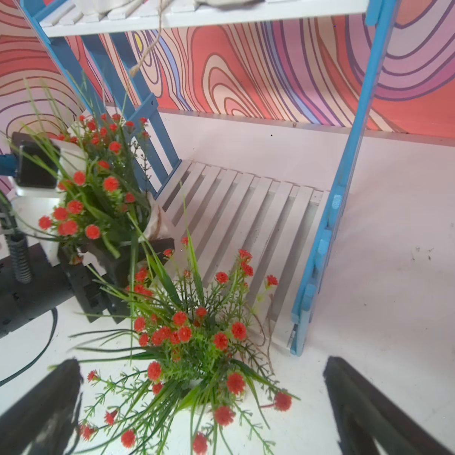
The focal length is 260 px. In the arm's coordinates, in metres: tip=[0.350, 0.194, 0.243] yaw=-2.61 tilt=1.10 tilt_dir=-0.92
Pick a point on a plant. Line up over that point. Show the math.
Plant: at (195, 356)
Where the gripper would land: (232, 390)
Error right in the picture ~ -0.031 m
Error up in the picture ~ 0.023 m
Picture right, in the arm's axes = (cos(yaw), sin(yaw)) = (cos(-2.61), sin(-2.61)) = (-0.862, -0.507)
Picture up, in the arm's axes = (-sin(yaw), cos(yaw)) = (0.507, -0.862)
Move = error right * picture right + error up * picture up = -0.031 * (-0.862, -0.507) + 0.023 * (0.507, -0.862) = (0.038, -0.004) m
New position = tip + move = (0.350, 0.194) + (0.038, -0.004) = (0.388, 0.190) m
Distance to move = sqrt(0.038**2 + (-0.004)**2) = 0.038 m
Lined up already (within 0.02 m)? 0.038 >= 0.02, so no
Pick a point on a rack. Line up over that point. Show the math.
Rack: at (271, 217)
Where the gripper would land: (232, 390)
Error right in the picture ~ 0.046 m
Error up in the picture ~ 0.230 m
Picture right, in the arm's axes = (cos(yaw), sin(yaw)) = (cos(-2.61), sin(-2.61)) = (-0.862, -0.507)
Picture up, in the arm's axes = (-sin(yaw), cos(yaw)) = (0.507, -0.862)
Move = error right * picture right + error up * picture up = 0.046 * (-0.862, -0.507) + 0.230 * (0.507, -0.862) = (0.077, -0.222) m
New position = tip + move = (0.350, 0.194) + (0.077, -0.222) = (0.427, -0.028) m
Distance to move = sqrt(0.077**2 + (-0.222)**2) = 0.235 m
Lined up already (within 0.02 m)? 0.235 >= 0.02, so no
